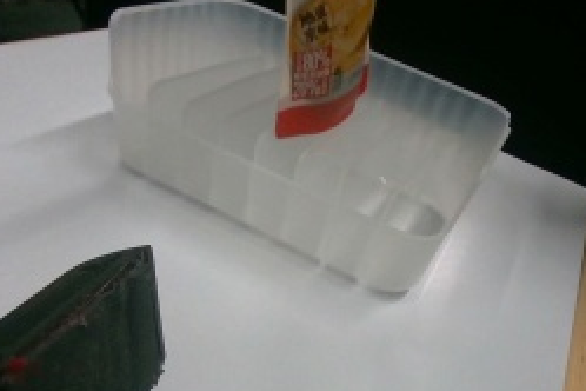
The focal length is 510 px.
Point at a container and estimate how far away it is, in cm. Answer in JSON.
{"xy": [415, 135], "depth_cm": 38.1}
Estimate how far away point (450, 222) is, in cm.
27.6
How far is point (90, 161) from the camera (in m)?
0.332
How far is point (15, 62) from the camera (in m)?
0.408
